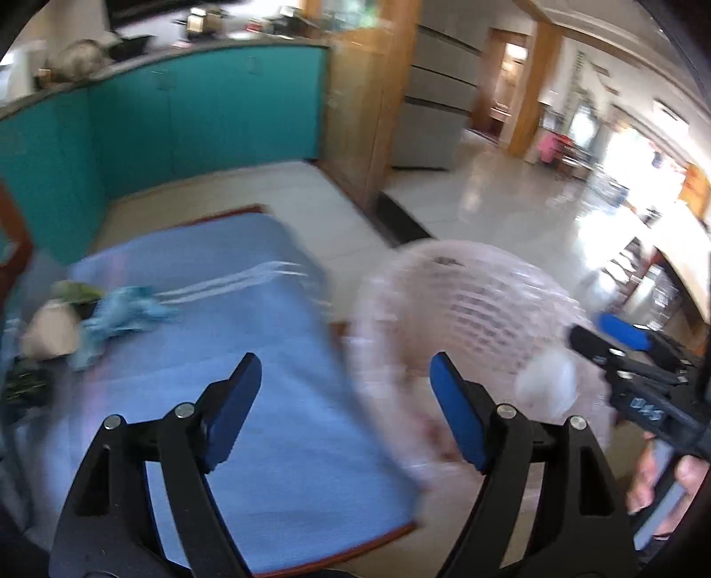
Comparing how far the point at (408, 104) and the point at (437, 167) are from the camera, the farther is the point at (437, 167).
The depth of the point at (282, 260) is 0.29 m.
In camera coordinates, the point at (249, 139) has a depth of 1.28 m.
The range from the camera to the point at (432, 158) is 1.67 m.
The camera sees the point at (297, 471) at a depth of 0.16 m.
